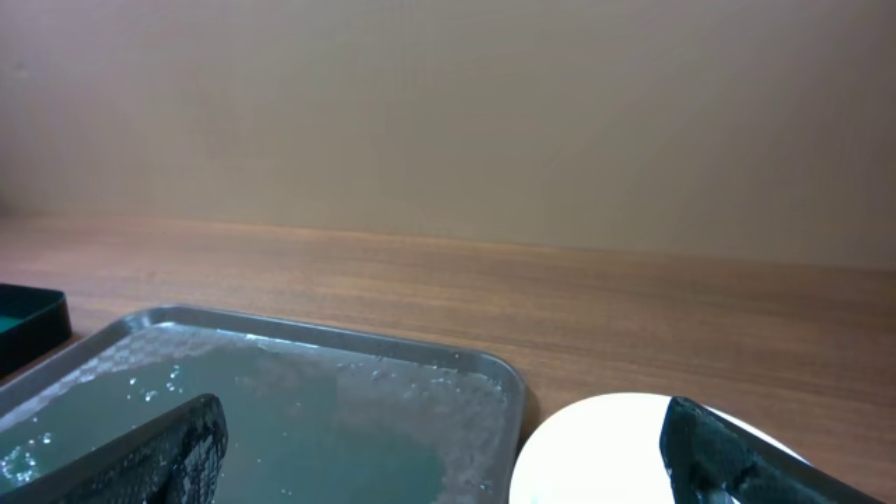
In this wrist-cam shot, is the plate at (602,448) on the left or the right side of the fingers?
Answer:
Right.
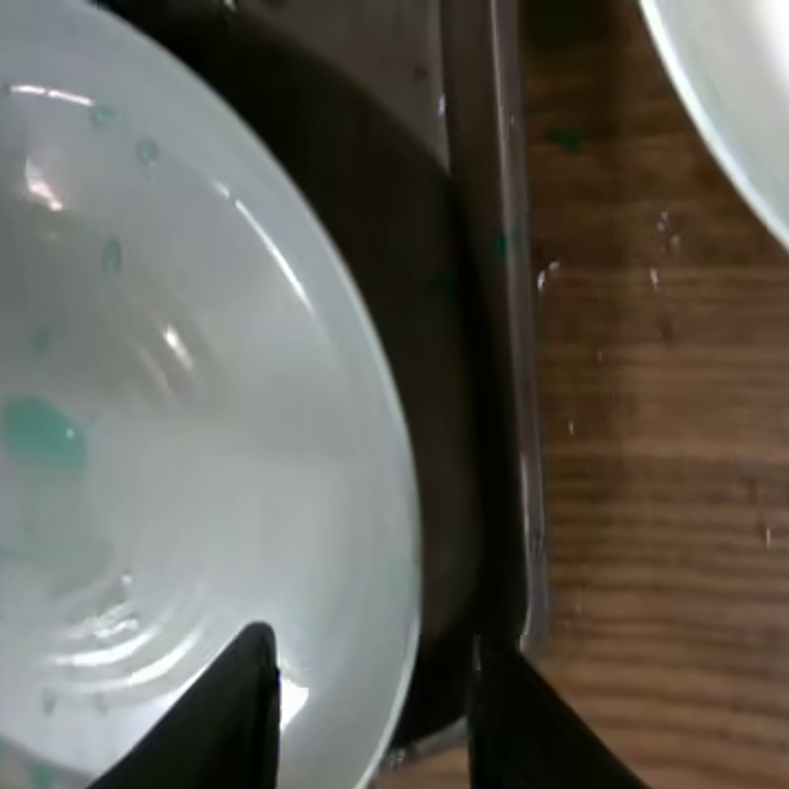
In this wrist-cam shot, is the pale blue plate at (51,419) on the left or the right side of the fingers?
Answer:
Left.
